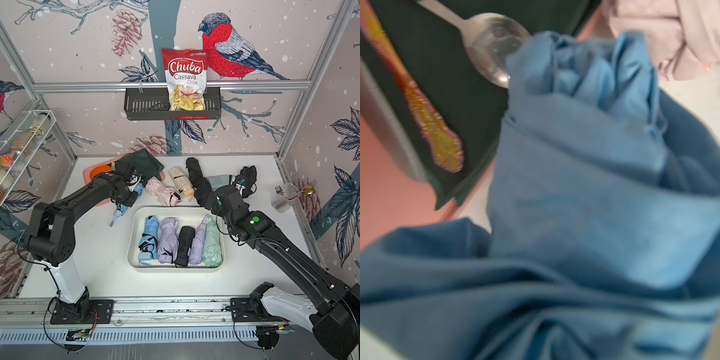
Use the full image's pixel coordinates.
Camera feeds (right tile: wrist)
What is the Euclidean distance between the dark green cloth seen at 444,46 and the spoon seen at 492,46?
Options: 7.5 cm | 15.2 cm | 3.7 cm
3.7 cm
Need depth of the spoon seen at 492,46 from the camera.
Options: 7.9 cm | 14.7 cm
14.7 cm
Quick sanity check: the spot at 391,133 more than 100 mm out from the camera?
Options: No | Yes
Yes
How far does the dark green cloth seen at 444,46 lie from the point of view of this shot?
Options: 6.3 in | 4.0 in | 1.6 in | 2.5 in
6.3 in
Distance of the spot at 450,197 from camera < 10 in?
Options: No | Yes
Yes
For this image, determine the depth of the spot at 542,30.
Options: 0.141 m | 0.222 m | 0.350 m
0.141 m
